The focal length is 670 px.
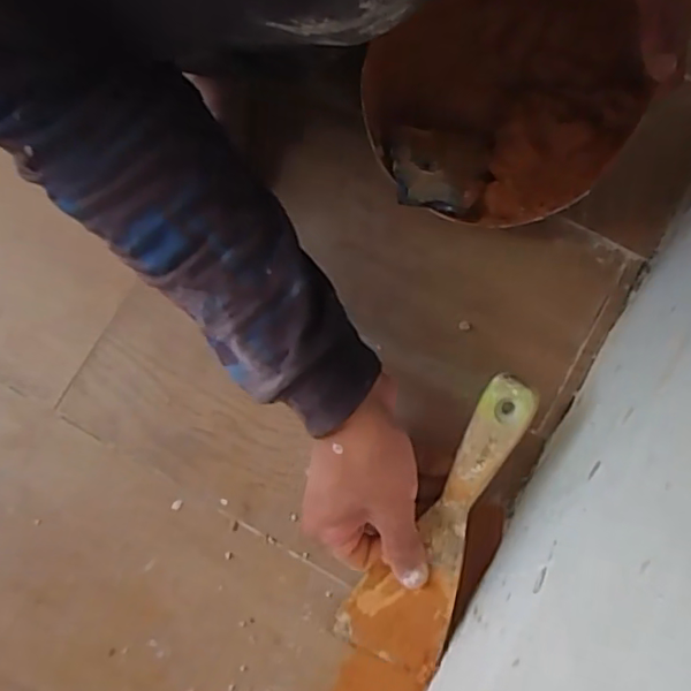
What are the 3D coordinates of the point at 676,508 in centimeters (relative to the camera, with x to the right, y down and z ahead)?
(11.6, 5.7, 23.0)

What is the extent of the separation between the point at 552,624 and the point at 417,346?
218 mm

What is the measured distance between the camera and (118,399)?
483 mm

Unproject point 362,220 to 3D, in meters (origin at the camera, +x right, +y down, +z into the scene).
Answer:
(0.013, -0.093, 0.496)

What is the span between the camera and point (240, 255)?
0.34 m

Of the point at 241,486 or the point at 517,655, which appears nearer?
the point at 517,655

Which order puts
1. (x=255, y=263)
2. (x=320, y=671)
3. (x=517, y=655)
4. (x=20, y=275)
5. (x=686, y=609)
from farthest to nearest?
(x=20, y=275)
(x=320, y=671)
(x=255, y=263)
(x=517, y=655)
(x=686, y=609)

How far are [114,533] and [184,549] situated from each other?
4.8cm

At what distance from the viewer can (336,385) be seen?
0.36m

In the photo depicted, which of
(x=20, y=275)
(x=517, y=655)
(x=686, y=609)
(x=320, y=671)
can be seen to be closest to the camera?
(x=686, y=609)

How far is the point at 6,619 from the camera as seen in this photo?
0.46m

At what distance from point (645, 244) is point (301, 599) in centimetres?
34.6

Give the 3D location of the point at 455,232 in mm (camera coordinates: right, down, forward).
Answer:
(82, -84, 489)

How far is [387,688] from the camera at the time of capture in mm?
434

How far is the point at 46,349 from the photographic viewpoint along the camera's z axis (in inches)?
19.36

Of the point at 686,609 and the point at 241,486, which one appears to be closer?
the point at 686,609

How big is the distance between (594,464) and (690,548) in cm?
13.7

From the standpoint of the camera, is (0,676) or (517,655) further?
(0,676)

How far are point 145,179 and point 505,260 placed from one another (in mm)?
267

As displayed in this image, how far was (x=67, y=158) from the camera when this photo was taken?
0.31m

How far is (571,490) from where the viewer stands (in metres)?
0.36

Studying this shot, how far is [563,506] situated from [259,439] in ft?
0.70

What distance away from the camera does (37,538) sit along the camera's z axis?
466 mm
